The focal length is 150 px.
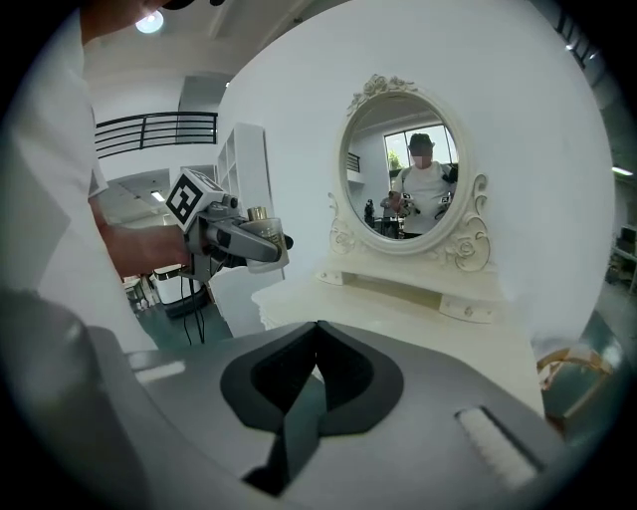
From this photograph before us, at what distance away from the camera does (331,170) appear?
27.28 inches

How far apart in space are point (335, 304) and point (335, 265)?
18.9 cm

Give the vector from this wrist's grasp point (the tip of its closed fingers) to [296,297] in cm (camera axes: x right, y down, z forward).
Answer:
(-8.8, 15.0, 54.3)

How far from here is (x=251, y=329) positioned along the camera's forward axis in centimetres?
125.8

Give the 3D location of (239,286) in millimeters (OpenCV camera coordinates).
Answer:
(-659, 292, 1170)

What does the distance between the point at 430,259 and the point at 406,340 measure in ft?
0.991

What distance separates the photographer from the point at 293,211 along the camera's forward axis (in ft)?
3.588

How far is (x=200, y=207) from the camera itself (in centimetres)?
15.3

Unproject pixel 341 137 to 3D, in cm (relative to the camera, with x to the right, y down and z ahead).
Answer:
(11.4, -53.0, 59.8)

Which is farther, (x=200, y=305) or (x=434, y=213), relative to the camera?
(x=200, y=305)

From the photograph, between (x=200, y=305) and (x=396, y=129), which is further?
(x=200, y=305)

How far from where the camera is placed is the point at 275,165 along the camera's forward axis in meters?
1.132

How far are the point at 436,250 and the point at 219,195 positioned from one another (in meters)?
0.622

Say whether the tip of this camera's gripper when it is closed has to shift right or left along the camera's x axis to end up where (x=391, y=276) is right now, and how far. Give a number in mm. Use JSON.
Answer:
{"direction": "right", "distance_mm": 274}

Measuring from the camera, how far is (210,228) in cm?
16.5

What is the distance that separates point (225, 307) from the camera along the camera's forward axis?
1.095 m

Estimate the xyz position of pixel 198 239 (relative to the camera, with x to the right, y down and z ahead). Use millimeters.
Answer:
(-149, -15, 160)

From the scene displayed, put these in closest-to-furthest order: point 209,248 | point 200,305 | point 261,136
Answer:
point 209,248, point 261,136, point 200,305

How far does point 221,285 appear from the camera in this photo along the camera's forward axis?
3.499 ft

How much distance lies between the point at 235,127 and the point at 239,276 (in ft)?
4.152

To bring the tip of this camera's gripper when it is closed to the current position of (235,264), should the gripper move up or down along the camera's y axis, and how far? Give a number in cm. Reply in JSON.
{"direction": "up", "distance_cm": 3.3}

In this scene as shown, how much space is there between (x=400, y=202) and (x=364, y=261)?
0.295m

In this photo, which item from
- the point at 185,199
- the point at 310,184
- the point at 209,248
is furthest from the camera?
the point at 310,184

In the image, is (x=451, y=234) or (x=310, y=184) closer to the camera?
(x=451, y=234)

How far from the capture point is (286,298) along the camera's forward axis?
650mm

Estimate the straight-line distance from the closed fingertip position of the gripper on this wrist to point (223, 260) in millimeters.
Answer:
165

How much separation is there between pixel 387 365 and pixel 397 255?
0.584m
